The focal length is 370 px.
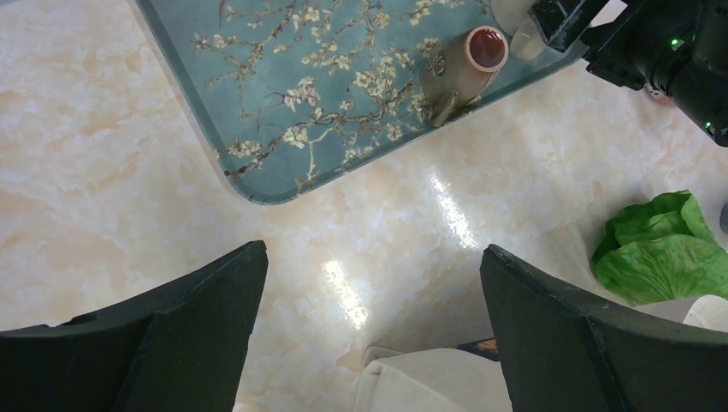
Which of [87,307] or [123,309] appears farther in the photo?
[87,307]

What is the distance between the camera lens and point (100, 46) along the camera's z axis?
14.00 inches

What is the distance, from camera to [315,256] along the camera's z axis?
0.388m

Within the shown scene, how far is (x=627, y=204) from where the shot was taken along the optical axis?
457mm

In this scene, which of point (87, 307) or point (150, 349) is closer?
point (150, 349)

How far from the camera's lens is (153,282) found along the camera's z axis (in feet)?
1.178

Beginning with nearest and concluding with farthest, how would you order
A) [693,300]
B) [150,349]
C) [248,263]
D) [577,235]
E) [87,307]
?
[150,349] < [248,263] < [693,300] < [87,307] < [577,235]

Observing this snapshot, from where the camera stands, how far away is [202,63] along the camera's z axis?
0.367 m

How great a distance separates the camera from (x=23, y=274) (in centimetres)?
33.9

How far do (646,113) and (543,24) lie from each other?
243 millimetres

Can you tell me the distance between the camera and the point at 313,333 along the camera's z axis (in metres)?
0.385

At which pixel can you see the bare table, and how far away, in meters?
(87, 172), 0.351 meters

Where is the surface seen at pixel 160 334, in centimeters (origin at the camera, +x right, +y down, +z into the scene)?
(-4.3, 2.6, 7.6)

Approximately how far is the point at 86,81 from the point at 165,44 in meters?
0.083

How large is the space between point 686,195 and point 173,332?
1.632 feet

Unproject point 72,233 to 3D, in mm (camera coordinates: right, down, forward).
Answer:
(-282, 26, 347)

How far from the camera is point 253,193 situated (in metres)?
0.369

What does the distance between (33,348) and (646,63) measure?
360mm

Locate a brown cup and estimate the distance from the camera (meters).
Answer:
[468,64], 0.328 meters
